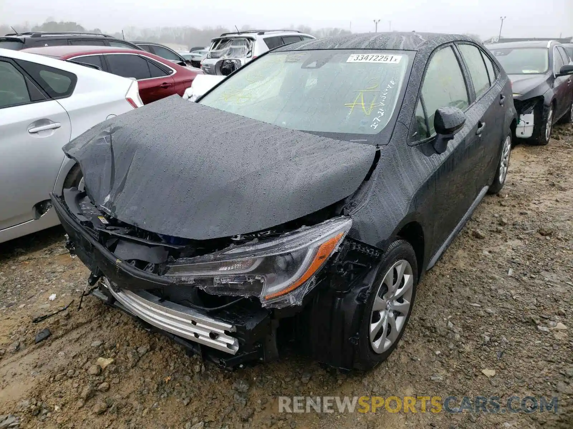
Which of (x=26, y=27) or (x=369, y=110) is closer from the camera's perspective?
(x=369, y=110)

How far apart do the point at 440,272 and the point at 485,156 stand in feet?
3.28

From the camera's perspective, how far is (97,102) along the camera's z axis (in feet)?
12.1

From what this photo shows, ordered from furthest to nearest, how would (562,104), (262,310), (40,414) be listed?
1. (562,104)
2. (40,414)
3. (262,310)

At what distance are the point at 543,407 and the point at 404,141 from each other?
4.88 ft

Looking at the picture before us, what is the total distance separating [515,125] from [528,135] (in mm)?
2237

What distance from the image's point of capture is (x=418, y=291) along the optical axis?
2977 millimetres

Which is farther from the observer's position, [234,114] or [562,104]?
[562,104]

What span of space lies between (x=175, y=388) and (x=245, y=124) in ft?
4.83

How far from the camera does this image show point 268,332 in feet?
5.79

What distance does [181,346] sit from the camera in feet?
6.74

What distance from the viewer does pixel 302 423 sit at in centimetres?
204

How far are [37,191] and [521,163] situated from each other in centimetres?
569

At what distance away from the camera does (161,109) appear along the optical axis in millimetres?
2682

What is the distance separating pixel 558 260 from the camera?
3314mm

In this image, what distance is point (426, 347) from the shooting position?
2477 mm

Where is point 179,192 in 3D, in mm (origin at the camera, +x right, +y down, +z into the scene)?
(-469, -95, 1859)

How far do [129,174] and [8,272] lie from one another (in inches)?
74.0

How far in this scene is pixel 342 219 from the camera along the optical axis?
1771 mm

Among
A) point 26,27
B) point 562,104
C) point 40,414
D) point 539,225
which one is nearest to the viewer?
point 40,414

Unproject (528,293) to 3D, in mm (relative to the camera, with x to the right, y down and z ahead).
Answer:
(1681, 550, 2939)

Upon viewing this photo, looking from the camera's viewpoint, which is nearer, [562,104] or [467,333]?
[467,333]

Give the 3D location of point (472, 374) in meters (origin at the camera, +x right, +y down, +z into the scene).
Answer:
(1.00, 0.86, 2.28)
